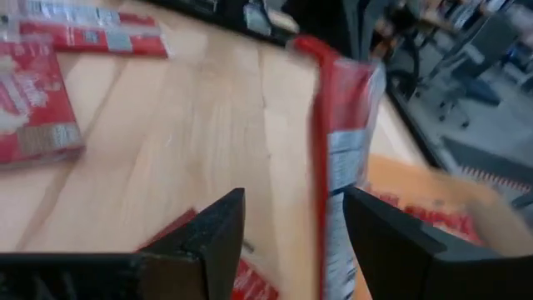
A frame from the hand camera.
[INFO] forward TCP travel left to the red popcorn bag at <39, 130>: 12.0 cm
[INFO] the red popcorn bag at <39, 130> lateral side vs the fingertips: left
